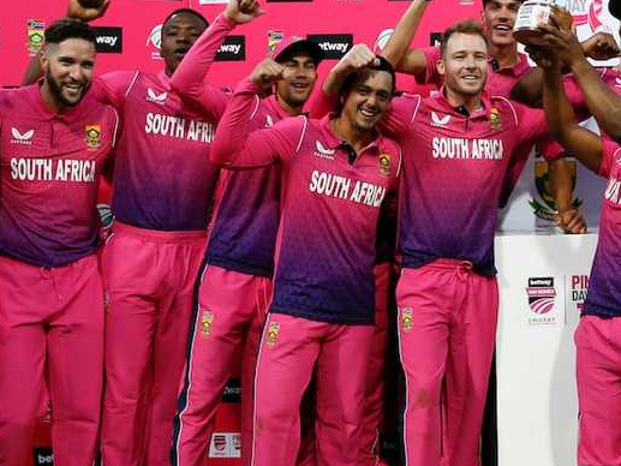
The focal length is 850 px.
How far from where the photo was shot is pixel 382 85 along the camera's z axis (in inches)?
164

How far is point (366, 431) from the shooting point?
17.2ft

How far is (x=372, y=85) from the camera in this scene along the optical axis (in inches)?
163

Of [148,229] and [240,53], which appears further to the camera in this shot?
[240,53]

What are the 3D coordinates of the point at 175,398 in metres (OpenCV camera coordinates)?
(-0.72, 0.91, 4.83)

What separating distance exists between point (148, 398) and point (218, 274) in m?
0.83

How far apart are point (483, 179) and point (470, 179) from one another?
0.07 metres

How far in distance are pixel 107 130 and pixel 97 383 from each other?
1315 millimetres

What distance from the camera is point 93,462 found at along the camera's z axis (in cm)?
464

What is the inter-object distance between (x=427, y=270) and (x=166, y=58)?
6.86ft

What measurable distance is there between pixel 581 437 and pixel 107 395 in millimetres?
2467

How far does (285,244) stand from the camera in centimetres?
429

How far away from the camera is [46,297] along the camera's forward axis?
4443 millimetres

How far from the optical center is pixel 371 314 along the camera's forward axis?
169 inches

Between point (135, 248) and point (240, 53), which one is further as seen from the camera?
point (240, 53)

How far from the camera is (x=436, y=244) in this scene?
4.25m

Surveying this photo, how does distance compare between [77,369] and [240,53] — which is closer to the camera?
[77,369]

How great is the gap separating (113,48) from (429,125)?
2.88 m

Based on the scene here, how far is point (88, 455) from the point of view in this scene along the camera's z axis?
15.1 ft

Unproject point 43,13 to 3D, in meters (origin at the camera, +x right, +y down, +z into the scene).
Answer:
(-1.77, -1.48, 6.21)

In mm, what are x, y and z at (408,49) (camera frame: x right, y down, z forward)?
(568, -1048, 4872)
